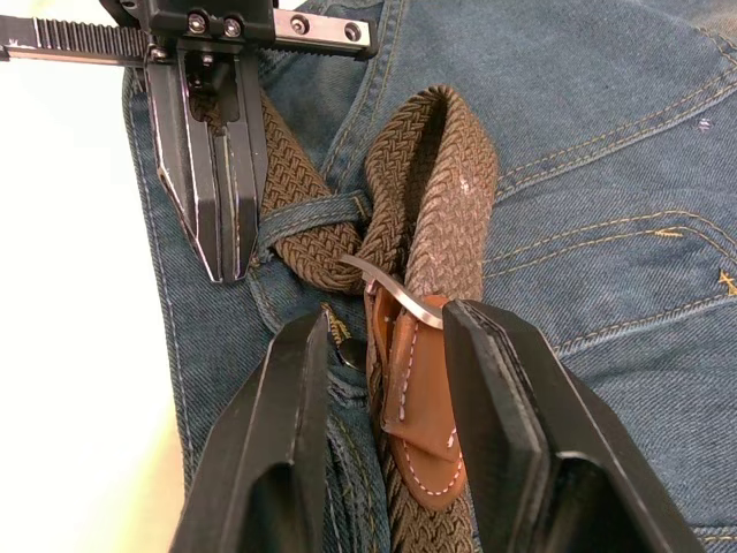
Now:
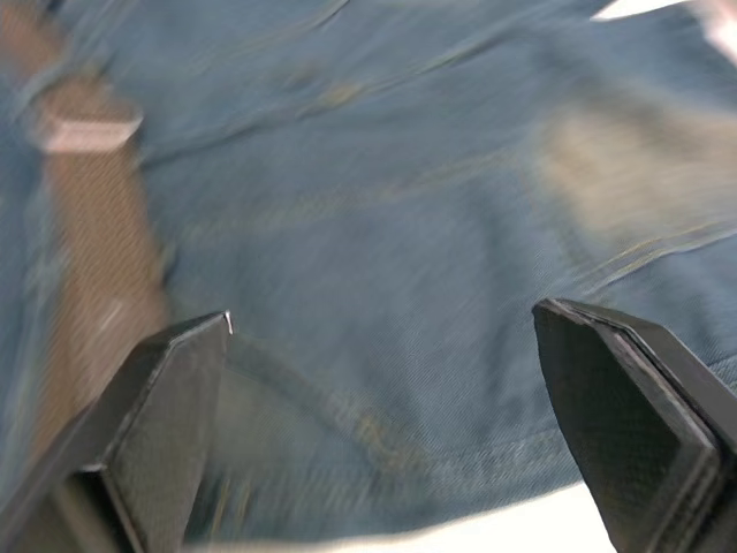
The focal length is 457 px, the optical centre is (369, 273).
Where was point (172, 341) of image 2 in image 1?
on the gripper
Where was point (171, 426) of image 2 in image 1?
on the gripper
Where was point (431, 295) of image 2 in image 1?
out of view
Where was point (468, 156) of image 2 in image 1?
out of view
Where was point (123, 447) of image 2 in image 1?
on the gripper
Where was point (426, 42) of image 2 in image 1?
out of view
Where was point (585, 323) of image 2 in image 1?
on the gripper
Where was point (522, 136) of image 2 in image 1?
out of view
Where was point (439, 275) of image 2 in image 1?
out of view
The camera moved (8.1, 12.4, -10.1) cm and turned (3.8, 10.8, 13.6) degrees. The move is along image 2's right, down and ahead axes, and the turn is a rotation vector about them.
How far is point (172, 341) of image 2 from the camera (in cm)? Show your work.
In image 1: it moves with the camera, so can't triangulate
Estimated depth ≈ 7.8 cm
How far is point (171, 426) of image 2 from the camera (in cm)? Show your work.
In image 1: it moves with the camera, so can't triangulate
Estimated depth ≈ 7.3 cm
